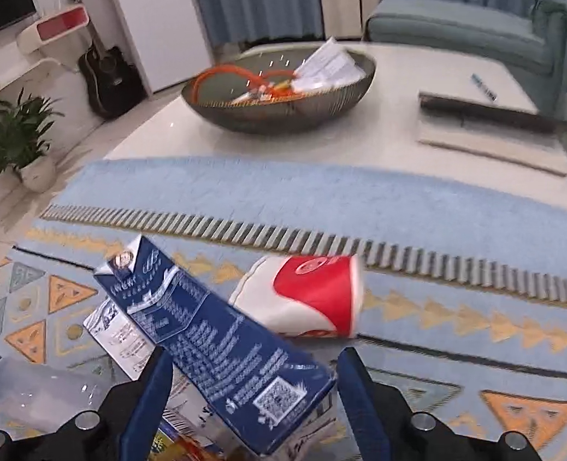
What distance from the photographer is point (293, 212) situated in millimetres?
307

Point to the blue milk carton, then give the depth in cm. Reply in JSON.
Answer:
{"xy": [220, 351], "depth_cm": 11.5}

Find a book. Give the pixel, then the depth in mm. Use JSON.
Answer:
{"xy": [488, 133], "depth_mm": 355}

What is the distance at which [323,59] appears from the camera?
49.7 centimetres

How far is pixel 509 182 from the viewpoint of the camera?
30.4 centimetres

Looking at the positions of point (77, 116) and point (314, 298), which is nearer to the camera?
point (314, 298)

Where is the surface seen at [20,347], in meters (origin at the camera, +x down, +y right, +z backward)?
(0.102, -0.248, -0.233)

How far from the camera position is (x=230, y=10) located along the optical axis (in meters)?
1.936

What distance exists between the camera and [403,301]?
22.3cm

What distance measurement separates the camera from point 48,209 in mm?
407

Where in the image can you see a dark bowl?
[286,94]

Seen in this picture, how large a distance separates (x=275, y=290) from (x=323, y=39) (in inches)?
87.21

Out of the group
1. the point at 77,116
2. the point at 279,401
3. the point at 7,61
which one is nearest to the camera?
the point at 279,401

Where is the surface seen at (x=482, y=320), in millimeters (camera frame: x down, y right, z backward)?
(58, 140, -200)

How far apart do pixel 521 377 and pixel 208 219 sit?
294 mm

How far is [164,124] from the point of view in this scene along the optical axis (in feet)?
1.762

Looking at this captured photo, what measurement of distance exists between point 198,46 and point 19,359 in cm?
214.8

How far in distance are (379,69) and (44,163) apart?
1495 millimetres

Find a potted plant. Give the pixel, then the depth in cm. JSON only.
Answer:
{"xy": [13, 138], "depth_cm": 111.5}

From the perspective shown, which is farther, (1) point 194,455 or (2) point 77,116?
(2) point 77,116

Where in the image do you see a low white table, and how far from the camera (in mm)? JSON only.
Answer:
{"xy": [395, 149], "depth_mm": 369}

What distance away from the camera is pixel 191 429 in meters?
0.123

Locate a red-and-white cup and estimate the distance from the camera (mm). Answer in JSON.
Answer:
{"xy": [308, 296], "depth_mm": 186}
